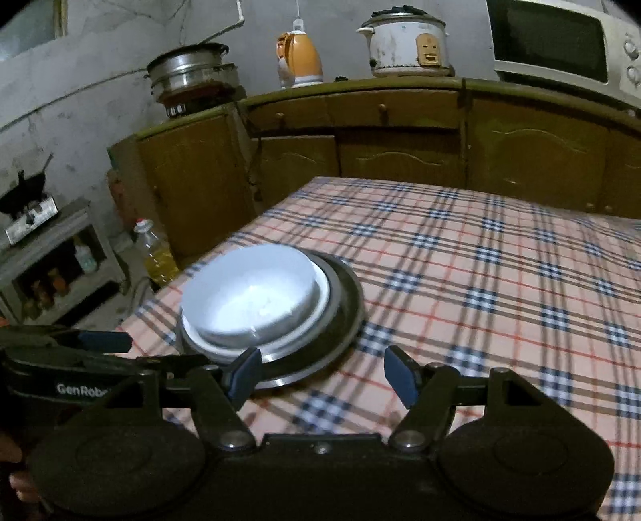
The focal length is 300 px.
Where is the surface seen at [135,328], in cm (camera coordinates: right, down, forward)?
(-25.5, 6.5, 34.6)

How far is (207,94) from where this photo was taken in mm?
940

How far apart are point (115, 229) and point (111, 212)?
0.122 m

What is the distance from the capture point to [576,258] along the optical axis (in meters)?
0.342

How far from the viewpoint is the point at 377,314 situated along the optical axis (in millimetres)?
329

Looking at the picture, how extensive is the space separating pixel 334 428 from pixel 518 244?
38.5 cm

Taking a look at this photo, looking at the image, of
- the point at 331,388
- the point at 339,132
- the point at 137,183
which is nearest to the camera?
the point at 331,388

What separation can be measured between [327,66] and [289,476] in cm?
148.9

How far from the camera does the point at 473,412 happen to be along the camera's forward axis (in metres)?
0.205

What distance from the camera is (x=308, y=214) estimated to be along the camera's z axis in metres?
0.553

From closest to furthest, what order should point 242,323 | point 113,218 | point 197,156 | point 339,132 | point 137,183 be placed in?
point 242,323, point 339,132, point 197,156, point 137,183, point 113,218

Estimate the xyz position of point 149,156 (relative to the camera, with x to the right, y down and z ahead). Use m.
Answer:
(-0.666, -0.478, 0.935)

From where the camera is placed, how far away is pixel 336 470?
0.048 meters

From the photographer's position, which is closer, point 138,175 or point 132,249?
point 138,175

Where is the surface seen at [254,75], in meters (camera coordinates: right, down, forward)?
(-0.371, -1.125, 1.332)

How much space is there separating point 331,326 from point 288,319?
4.4cm

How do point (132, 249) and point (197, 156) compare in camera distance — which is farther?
point (132, 249)

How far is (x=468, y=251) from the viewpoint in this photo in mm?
397

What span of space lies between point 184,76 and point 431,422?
1231mm

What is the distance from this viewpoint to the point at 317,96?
758 millimetres

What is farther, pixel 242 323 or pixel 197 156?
pixel 197 156

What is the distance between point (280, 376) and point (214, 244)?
107.7cm

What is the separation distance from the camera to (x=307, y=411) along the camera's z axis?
0.802 feet
